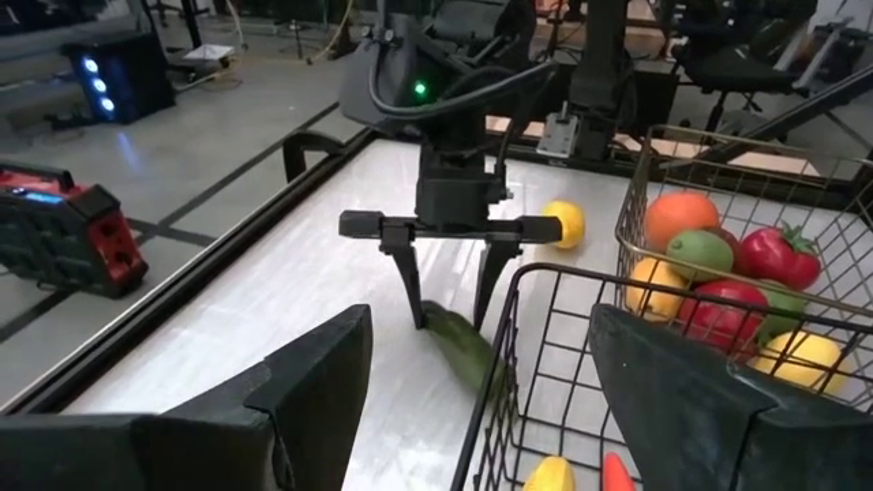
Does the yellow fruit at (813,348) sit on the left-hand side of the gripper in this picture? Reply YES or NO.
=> NO.
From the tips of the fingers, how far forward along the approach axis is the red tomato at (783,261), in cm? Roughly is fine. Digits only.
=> 29
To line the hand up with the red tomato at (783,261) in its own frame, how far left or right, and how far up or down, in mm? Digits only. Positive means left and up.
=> [-317, -98]
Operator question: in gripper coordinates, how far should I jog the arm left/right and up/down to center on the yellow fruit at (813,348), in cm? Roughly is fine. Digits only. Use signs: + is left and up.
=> [-26, -12]
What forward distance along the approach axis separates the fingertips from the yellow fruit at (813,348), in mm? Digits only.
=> 179
